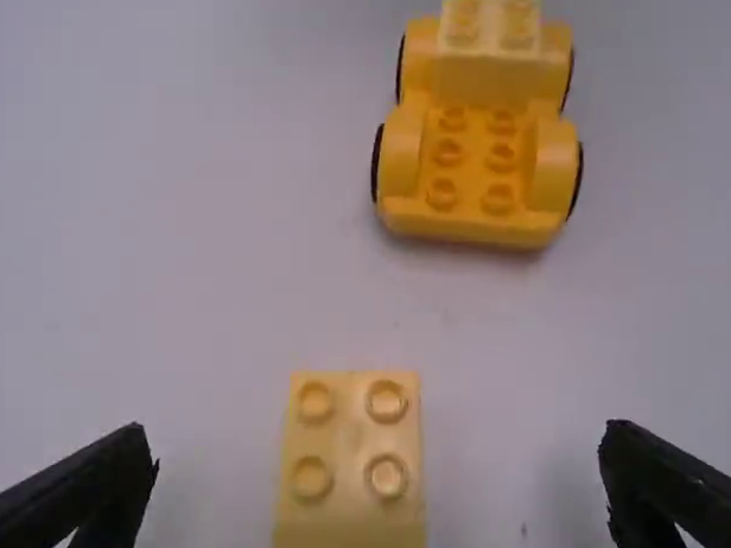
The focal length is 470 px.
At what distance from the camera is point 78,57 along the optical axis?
0.218 m

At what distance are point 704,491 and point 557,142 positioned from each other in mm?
93

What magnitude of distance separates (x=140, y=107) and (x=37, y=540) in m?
0.176

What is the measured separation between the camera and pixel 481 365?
0.129 metres

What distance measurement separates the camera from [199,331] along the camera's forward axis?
14.1 cm

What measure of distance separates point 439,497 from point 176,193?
5.28 inches

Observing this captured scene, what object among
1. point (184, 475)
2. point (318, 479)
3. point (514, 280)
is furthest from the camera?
point (514, 280)

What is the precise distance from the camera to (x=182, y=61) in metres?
0.211

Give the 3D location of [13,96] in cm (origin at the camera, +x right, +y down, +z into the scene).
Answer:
(-15.4, -7.8, 20.6)

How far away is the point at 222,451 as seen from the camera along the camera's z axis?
0.123 m

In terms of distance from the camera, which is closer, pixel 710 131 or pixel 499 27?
pixel 499 27

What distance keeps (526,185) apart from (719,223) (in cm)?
7.2

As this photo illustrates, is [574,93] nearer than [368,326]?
No

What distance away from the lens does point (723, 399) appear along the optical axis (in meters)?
0.120

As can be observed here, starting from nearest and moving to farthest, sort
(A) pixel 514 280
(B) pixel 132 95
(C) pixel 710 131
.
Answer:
(A) pixel 514 280, (C) pixel 710 131, (B) pixel 132 95

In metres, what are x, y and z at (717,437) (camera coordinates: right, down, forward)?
(0.090, 0.042, 0.115)

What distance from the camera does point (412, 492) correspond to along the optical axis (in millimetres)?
96

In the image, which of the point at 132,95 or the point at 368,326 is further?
the point at 132,95

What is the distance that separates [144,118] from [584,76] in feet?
0.597

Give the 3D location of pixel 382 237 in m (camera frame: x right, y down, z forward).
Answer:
(0.006, -0.012, 0.154)

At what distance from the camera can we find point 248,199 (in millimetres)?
166

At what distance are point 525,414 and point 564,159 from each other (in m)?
0.070

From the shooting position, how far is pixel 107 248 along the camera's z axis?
0.523 feet
